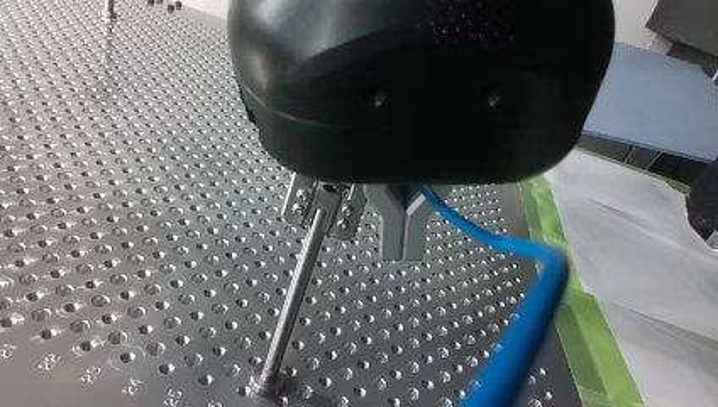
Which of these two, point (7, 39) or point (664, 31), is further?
point (664, 31)

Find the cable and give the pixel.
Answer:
(519,348)

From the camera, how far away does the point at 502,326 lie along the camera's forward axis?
1.221 feet

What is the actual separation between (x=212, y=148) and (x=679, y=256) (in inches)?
21.95

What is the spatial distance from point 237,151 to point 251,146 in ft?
0.064

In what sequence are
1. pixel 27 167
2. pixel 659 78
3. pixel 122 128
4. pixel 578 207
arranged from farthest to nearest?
pixel 659 78
pixel 578 207
pixel 122 128
pixel 27 167

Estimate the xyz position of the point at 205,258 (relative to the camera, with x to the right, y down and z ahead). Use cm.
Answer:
(-10.5, 2.6, 33.9)

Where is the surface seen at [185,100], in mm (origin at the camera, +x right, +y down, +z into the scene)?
(-182, -120, 524)

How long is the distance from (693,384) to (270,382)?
324 millimetres

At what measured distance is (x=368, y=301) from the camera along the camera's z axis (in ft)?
1.152

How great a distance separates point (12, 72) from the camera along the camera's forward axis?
0.463 m

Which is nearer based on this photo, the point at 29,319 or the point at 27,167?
the point at 29,319

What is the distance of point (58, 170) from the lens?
14.40 inches

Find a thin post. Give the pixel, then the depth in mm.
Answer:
(292,306), 240 mm

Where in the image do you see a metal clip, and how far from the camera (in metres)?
[322, 206], 0.212 metres

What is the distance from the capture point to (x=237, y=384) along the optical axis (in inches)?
10.43

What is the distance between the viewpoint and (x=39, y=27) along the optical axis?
1.839 ft

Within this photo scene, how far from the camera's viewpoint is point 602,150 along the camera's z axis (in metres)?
0.893

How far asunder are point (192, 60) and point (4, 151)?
29.6 cm

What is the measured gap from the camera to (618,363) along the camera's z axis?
37.9 centimetres
